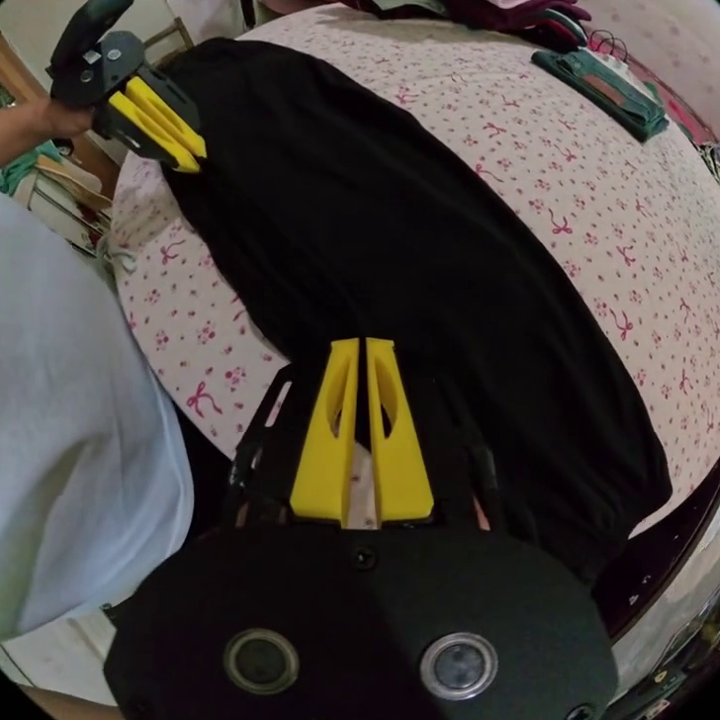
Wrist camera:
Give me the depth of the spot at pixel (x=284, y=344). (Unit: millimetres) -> 199
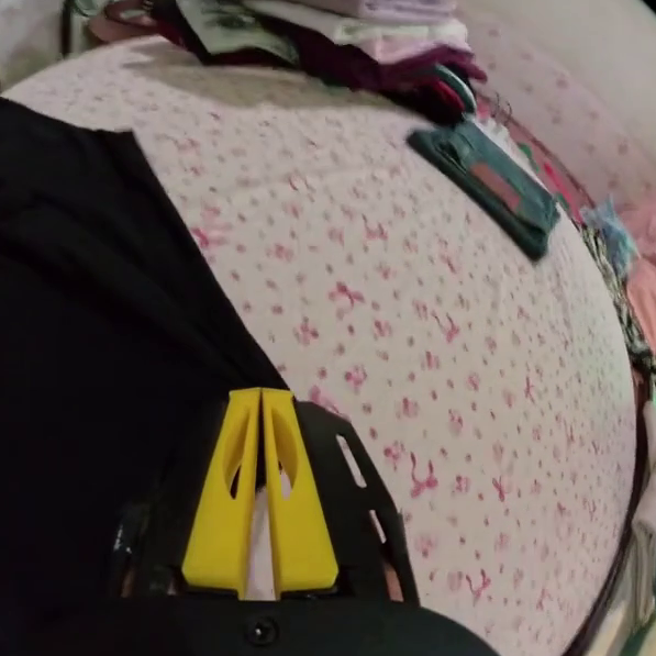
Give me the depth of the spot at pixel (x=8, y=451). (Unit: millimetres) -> 97
